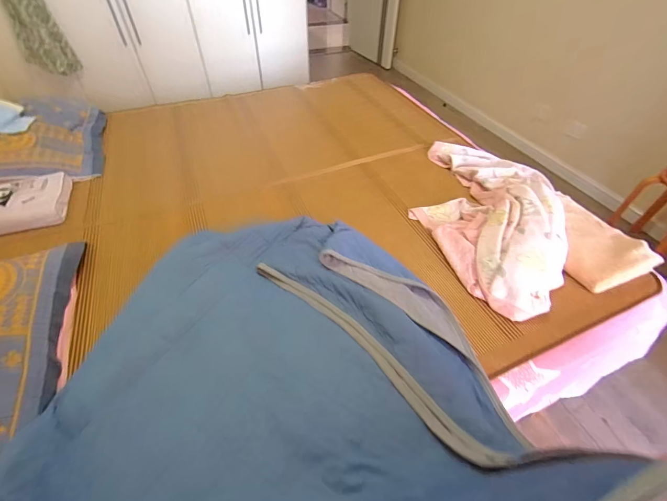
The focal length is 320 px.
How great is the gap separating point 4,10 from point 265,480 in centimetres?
272.2

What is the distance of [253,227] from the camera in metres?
0.973

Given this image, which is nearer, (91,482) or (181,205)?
(91,482)

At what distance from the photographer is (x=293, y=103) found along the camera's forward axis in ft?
5.368

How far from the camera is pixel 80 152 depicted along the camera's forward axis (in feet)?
4.213

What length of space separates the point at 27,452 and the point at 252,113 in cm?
145.3

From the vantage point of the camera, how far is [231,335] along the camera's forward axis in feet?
2.508

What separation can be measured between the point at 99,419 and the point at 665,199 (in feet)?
7.930

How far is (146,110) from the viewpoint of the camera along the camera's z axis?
158.9cm

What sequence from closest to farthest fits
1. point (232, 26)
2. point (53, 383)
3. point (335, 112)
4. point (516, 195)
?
point (53, 383) < point (516, 195) < point (335, 112) < point (232, 26)

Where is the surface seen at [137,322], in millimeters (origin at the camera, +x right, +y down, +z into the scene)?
(-462, 169, 762)

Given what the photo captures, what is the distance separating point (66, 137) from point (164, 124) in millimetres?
373

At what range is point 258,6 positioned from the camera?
2239 mm

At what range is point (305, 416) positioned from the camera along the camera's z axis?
0.640 metres

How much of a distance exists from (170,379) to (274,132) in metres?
1.098

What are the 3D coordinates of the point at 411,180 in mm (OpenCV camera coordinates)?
(289, -261, 1197)

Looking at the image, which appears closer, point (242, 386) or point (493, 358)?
point (242, 386)

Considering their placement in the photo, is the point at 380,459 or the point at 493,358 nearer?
the point at 380,459

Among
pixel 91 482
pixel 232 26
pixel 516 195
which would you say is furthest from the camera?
pixel 232 26

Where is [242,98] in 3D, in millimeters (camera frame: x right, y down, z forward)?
(-487, -816, 1729)

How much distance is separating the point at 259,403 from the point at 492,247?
0.710 metres

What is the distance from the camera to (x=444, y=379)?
69.1 centimetres

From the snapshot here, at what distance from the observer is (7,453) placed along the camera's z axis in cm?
54.3
